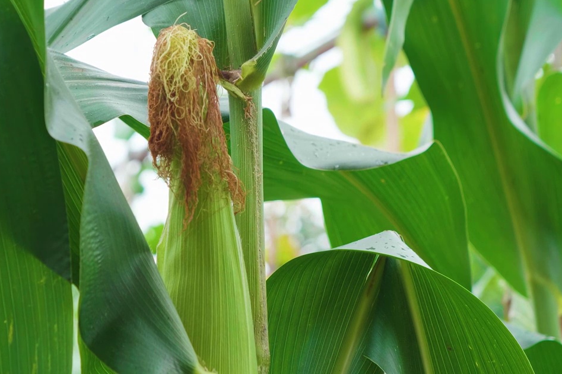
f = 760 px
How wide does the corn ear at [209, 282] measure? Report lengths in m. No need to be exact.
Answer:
Somewhere near 0.04 m.
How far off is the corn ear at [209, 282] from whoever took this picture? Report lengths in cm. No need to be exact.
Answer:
Its depth is about 42 cm.
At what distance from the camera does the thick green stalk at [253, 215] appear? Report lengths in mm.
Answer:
457 mm, roughly.
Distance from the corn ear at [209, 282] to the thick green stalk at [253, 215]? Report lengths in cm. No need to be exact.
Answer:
Around 6 cm.
